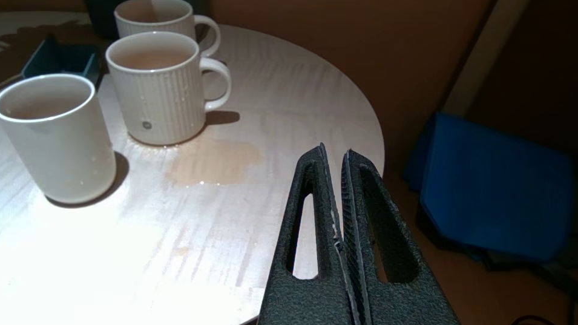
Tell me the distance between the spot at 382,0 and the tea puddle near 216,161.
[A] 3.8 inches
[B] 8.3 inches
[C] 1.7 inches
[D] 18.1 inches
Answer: D
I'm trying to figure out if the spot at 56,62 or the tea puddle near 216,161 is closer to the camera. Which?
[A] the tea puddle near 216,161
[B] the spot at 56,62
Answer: A
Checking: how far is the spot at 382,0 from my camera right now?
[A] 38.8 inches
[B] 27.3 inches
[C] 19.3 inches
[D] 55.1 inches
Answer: B
